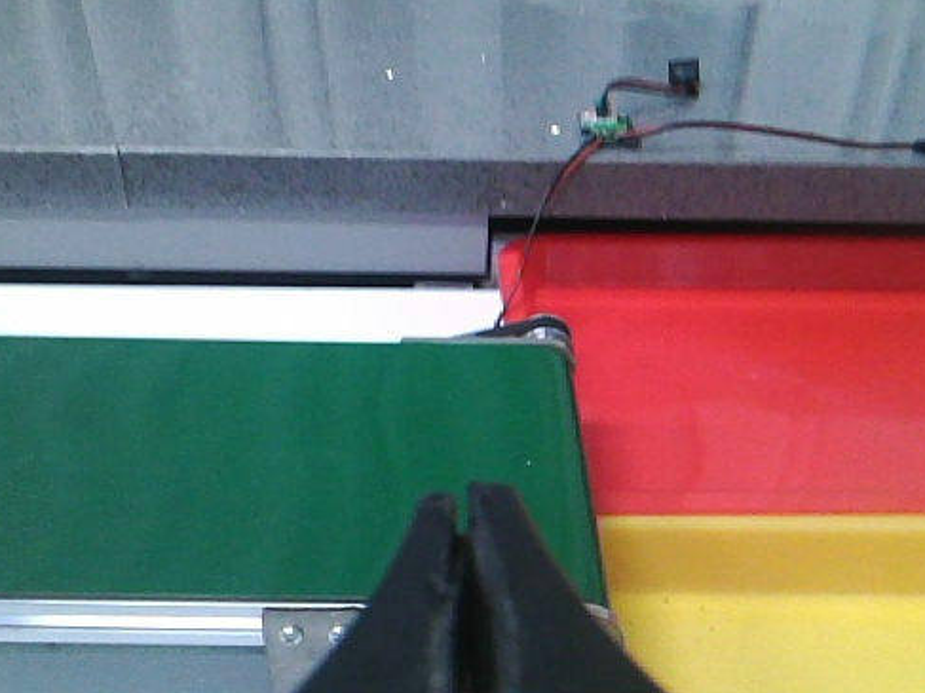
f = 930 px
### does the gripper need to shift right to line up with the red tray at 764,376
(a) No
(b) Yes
(b)

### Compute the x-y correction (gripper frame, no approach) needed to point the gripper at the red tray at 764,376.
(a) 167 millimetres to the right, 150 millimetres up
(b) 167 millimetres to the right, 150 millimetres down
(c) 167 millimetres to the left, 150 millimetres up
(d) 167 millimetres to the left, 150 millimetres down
(b)

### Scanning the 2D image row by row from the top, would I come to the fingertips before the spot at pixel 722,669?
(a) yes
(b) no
(a)

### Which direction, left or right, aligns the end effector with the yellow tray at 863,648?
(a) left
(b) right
(b)

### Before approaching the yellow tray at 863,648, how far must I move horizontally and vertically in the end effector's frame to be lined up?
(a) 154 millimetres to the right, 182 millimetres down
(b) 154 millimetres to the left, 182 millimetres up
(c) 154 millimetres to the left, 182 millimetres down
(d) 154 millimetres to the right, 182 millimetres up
(a)

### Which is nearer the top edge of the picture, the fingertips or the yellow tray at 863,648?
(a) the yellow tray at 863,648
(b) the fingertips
(b)

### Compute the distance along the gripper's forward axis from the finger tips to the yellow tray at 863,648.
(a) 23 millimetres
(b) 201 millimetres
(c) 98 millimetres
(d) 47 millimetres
(b)

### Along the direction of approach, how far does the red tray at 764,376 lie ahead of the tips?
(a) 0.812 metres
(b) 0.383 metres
(b)

